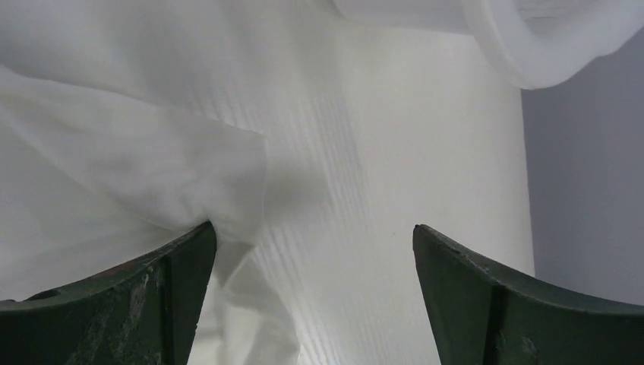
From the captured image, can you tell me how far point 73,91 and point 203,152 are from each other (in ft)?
0.170

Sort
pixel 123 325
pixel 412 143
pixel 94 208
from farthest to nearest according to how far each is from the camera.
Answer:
pixel 412 143, pixel 94 208, pixel 123 325

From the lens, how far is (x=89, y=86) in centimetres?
12.5

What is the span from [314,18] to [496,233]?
23.4 cm

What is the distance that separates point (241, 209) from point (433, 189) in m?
0.141

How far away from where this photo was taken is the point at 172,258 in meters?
0.102

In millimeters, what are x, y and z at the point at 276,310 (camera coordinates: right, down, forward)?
(-25, 69, 179)

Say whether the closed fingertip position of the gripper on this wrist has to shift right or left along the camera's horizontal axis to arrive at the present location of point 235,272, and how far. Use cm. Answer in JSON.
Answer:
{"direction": "left", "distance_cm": 3.9}

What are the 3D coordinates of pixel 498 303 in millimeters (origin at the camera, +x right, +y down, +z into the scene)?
(42, 28, 78)

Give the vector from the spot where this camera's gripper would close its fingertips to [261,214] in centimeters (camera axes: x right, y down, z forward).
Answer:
(-2.7, -0.6, 1.6)

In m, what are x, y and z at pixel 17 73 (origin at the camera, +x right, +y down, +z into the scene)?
(-0.107, -0.039, 0.114)

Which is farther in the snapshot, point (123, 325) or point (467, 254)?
point (467, 254)

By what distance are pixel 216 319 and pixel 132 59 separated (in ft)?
0.396

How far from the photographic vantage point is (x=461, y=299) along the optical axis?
0.321 ft

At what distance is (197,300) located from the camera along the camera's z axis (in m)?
0.124

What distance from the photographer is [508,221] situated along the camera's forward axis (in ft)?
0.958

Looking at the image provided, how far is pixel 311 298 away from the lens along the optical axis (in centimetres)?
19.6

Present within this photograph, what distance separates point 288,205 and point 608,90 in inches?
11.21

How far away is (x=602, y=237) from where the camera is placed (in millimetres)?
325

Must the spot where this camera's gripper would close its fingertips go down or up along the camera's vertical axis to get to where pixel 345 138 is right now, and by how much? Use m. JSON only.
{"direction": "up", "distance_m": 0.047}

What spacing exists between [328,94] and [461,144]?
0.390 ft

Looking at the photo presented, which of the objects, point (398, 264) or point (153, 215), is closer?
point (153, 215)

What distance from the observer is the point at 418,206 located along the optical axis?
0.229m

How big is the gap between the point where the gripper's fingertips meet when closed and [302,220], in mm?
35

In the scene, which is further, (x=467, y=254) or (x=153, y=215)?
(x=153, y=215)

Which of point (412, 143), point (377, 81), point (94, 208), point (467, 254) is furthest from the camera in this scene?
point (412, 143)

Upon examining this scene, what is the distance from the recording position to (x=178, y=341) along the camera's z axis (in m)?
0.107
